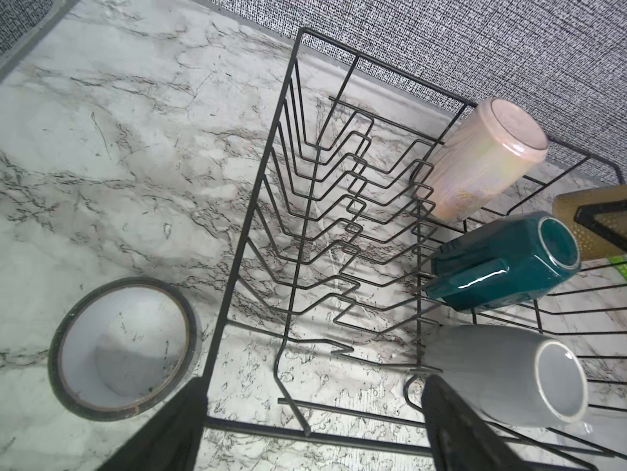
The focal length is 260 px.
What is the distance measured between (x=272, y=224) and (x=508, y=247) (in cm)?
23.4

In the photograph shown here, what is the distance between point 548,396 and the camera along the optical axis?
194 mm

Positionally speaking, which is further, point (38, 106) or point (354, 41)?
point (354, 41)

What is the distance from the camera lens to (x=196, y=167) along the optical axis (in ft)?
1.000

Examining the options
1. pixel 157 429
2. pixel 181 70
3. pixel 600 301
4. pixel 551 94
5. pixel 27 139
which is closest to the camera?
pixel 157 429

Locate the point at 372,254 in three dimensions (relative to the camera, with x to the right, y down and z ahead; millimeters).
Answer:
(74, 23, 331)

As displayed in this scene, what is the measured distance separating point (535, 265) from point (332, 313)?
0.188m

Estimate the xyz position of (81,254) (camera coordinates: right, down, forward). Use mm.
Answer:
(-216, 16, 240)

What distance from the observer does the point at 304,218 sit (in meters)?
0.308

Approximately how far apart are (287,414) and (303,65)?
0.444 meters

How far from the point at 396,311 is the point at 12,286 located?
36.8 centimetres

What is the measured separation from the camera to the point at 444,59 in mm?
452

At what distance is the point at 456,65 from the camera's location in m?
0.455

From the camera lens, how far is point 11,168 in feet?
0.813

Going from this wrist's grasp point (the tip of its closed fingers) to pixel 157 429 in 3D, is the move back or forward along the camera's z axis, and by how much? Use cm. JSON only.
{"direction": "back", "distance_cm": 2.2}

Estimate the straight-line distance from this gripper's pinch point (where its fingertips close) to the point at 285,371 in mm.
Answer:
178

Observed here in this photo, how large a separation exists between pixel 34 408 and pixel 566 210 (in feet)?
1.675

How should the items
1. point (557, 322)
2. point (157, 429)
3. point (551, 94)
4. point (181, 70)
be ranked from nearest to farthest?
point (157, 429) → point (181, 70) → point (557, 322) → point (551, 94)

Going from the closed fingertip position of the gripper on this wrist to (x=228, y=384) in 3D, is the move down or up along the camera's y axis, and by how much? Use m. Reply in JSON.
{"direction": "down", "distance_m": 0.076}

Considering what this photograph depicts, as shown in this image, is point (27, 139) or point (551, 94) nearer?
point (27, 139)

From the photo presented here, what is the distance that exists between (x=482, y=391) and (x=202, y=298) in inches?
10.16

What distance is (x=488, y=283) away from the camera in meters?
0.250

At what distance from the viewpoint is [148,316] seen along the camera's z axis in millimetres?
238

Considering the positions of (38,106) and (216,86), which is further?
(216,86)

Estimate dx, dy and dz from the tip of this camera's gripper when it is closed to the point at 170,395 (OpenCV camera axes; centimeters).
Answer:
(-4.5, -0.3, -1.1)

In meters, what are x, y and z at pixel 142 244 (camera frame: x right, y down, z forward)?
(-0.171, 0.009, 0.258)

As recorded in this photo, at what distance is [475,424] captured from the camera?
0.068 metres
